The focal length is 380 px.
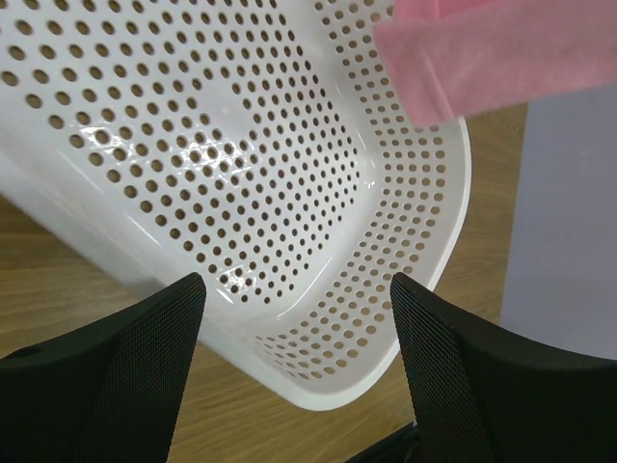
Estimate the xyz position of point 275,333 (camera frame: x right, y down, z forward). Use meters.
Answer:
(-0.026, 0.070, 0.273)

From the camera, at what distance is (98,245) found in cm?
13.1

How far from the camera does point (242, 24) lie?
0.244m

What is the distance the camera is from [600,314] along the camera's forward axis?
56.7cm

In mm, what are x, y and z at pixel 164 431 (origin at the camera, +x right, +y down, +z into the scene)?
(-44, 58, 112)

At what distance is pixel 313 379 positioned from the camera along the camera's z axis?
22.1 centimetres

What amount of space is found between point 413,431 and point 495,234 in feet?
1.036

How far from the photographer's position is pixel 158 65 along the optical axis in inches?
8.43

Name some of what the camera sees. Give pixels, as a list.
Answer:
- t-shirt (492, 58)

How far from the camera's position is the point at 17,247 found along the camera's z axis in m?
0.182

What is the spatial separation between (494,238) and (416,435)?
1.021 ft

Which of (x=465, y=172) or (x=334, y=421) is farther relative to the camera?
(x=334, y=421)

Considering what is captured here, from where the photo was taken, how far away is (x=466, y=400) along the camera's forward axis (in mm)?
81

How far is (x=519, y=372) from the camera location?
6.0 centimetres

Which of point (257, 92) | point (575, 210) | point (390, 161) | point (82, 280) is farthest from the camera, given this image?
point (575, 210)

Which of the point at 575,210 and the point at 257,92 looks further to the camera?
the point at 575,210

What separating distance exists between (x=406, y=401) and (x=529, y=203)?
0.398 m

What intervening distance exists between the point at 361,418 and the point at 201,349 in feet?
0.733
